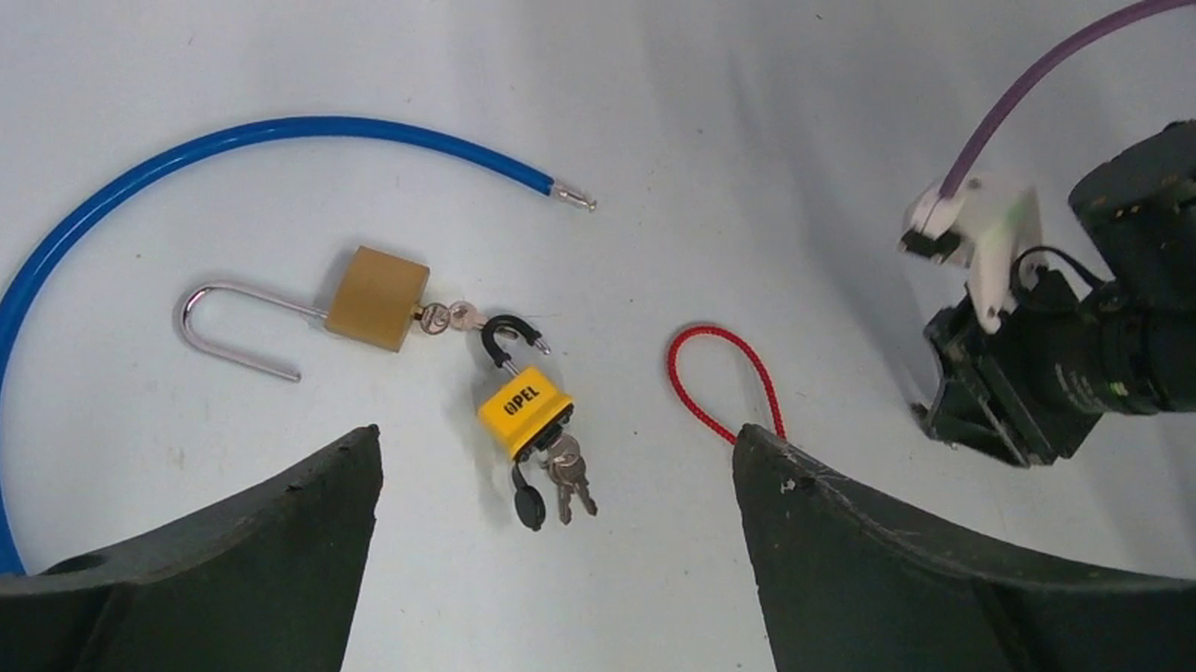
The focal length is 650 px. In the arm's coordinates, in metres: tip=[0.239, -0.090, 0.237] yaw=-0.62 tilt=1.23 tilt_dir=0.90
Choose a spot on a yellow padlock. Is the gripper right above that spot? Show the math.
Yellow padlock: at (525, 409)
Where the gripper would land: (495, 537)
Offset right in the image ≈ 0.012 m
Offset up in the image ≈ 0.068 m
Image right, in the arm's axes = (cos(yaw), sin(yaw)) = (cos(-0.62), sin(-0.62)) = (0.814, -0.581)
Image up, in the arm's axes = (-sin(yaw), cos(yaw)) = (0.581, 0.814)
Move = offset right · image right + offset up · image up = 0.012 · (0.814, -0.581) + 0.068 · (0.581, 0.814) = (0.049, 0.048) m
Target = tip + move = (0.239, -0.090) + (0.049, 0.048) = (0.288, -0.042) m
Distance to move = √(0.049² + 0.048²) = 0.069 m
Lined up (within 0.02 m)? 0.069 ≥ 0.02, so no
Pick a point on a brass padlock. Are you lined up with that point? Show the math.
Brass padlock: at (376, 298)
Where the gripper would land: (495, 537)
Offset right in the image ≈ -0.076 m
Offset up in the image ≈ 0.135 m
Image right, in the arm's axes = (cos(yaw), sin(yaw)) = (cos(-0.62), sin(-0.62)) = (0.814, -0.581)
Image up, in the arm's axes = (-sin(yaw), cos(yaw)) = (0.581, 0.814)
Move = offset right · image right + offset up · image up = -0.076 · (0.814, -0.581) + 0.135 · (0.581, 0.814) = (0.017, 0.154) m
Target = tip + move = (0.239, -0.090) + (0.017, 0.154) = (0.256, 0.064) m
Distance to move = √(0.017² + 0.154²) = 0.155 m
Lined up (within 0.02 m)? 0.155 ≥ 0.02, so no
